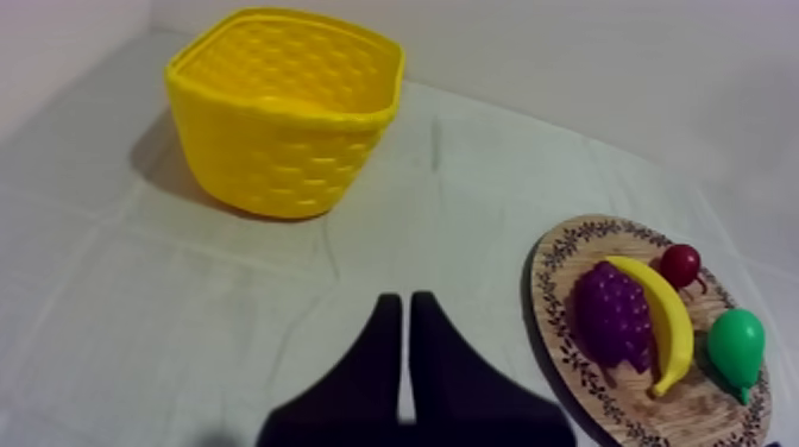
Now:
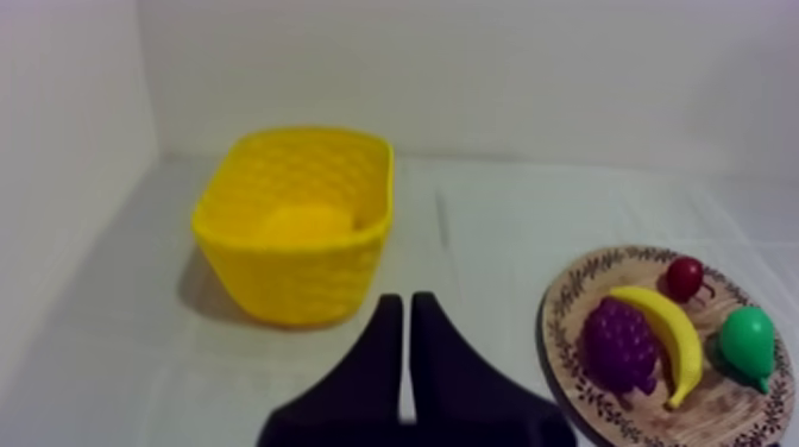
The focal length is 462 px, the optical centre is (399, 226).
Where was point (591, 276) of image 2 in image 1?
[586, 239]
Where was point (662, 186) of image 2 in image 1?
[662, 177]
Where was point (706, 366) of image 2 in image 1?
[692, 361]
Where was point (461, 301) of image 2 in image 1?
[445, 230]
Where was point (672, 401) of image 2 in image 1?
[657, 388]
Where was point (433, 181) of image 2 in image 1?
[431, 108]
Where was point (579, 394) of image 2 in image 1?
[564, 356]
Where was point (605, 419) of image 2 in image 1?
[589, 390]
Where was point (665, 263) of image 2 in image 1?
[660, 247]
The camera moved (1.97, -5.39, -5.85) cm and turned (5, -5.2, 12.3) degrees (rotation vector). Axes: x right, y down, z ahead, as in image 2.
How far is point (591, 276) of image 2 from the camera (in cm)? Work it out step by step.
Same point in image 1: (586, 239)
Lens distortion: too large to triangulate
Depth ≈ 51.1 cm
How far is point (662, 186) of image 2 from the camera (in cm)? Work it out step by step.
Same point in image 1: (662, 177)
Lens distortion: too large to triangulate
Depth ≈ 70.7 cm
